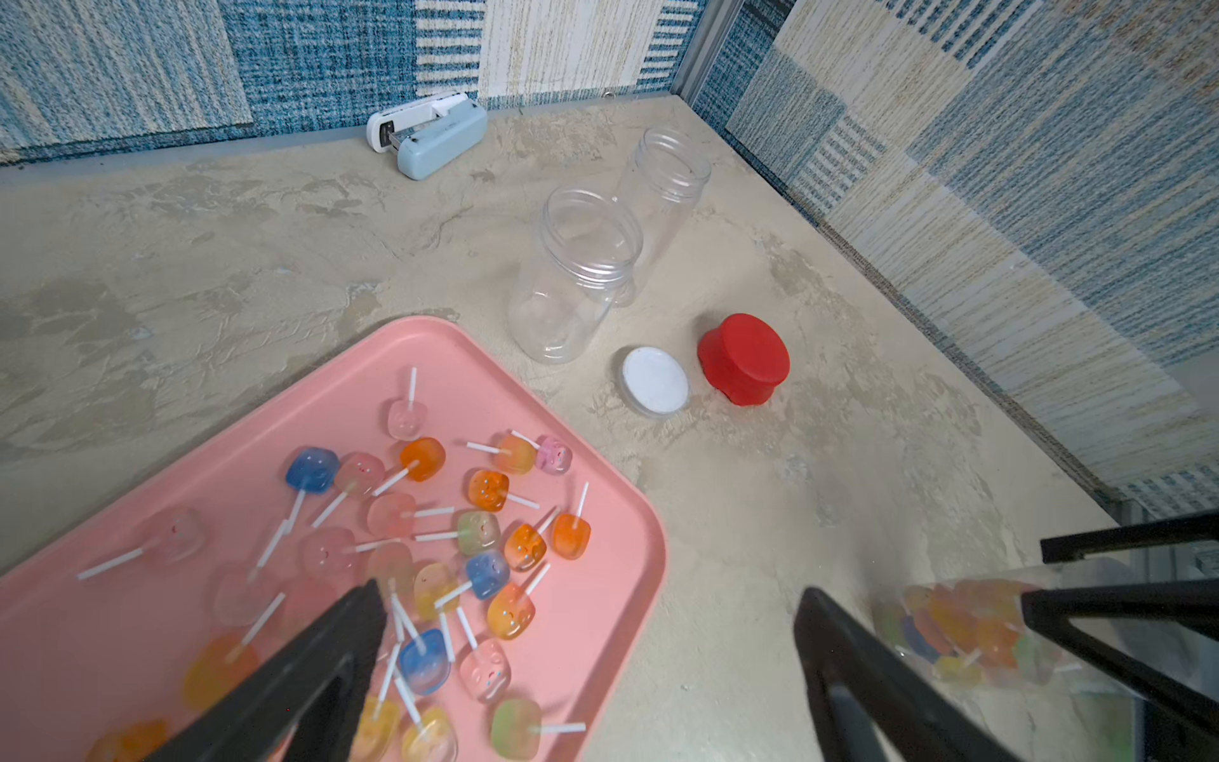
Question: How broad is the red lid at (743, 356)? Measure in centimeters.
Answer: Around 6.5 cm across.

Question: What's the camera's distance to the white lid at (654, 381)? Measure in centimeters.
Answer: Roughly 31.7 cm.

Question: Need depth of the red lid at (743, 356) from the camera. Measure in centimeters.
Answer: Approximately 33.5 cm.

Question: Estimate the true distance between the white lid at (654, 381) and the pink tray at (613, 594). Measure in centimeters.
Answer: My estimate is 13.9 cm.

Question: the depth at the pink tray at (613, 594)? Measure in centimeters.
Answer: I'd say 24.0 cm.

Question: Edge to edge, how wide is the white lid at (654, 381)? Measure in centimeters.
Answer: Best guess: 5.9 cm.

